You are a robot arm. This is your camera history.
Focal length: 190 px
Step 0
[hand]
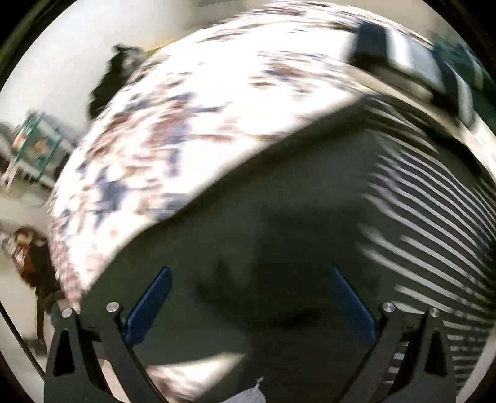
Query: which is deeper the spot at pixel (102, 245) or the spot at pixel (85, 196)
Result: The more distant is the spot at pixel (85, 196).
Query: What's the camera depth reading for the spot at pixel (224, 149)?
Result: I'd say 21.2 centimeters.
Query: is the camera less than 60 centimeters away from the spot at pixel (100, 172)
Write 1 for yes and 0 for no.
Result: 1
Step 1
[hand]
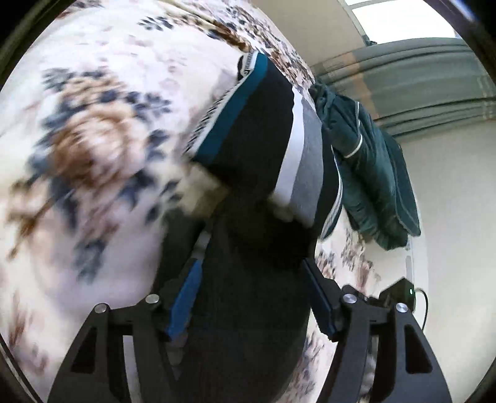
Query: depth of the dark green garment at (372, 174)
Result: Approximately 53.5 centimeters.
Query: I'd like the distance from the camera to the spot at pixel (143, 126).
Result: Close to 15.7 centimeters.
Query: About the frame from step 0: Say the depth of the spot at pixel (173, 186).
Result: Depth: 20.5 centimeters.
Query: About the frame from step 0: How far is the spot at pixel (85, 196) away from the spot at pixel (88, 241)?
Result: The distance is about 9.0 centimeters.
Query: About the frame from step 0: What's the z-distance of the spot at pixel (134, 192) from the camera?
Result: 21.5 centimeters, roughly.
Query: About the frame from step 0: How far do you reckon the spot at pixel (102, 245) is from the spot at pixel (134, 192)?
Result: The distance is about 8.7 centimeters.
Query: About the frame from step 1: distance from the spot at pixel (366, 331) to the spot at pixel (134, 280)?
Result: They're about 15.7 centimeters apart.
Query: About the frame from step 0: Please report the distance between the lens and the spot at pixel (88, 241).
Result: Maybe 20.6 centimeters.
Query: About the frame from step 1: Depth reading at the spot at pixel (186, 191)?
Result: 18.1 centimeters, roughly.
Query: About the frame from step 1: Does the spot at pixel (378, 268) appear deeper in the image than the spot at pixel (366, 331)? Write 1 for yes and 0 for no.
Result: 1
